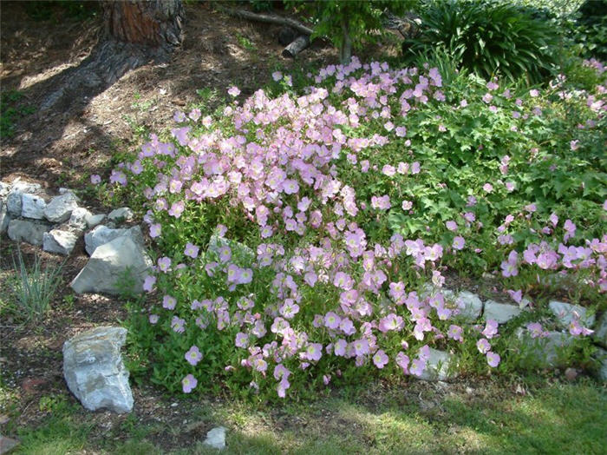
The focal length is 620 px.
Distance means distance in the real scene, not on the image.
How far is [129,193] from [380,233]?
2.15 metres

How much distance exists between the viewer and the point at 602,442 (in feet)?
10.1

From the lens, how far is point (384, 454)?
303cm

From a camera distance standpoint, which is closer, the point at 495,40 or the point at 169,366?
the point at 169,366

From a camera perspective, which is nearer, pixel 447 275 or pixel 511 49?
pixel 447 275

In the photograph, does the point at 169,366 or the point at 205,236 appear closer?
the point at 169,366

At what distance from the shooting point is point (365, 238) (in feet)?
14.2

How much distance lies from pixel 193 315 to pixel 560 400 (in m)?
2.08

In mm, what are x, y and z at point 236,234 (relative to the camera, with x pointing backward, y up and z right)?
(-4391, -46, -473)

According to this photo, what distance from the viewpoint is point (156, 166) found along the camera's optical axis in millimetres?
4812

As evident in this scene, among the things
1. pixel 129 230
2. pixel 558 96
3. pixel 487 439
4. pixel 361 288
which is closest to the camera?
pixel 487 439

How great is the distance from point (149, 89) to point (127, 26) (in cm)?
87

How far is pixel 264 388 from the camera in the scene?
3.36 m

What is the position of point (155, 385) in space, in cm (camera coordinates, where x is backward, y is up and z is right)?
(-346, -87, -82)

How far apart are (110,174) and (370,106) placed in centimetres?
229

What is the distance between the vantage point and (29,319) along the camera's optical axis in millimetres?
3861

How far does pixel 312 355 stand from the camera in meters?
3.37

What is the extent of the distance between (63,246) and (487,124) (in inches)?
133

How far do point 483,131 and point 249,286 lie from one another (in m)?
2.34

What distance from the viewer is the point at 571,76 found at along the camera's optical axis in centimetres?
614

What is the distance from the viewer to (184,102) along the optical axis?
6035 mm

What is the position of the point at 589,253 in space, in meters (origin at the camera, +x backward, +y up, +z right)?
(-3.93, -0.17, 1.80)

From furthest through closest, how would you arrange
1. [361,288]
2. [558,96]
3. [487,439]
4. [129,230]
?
[558,96] > [129,230] > [361,288] > [487,439]
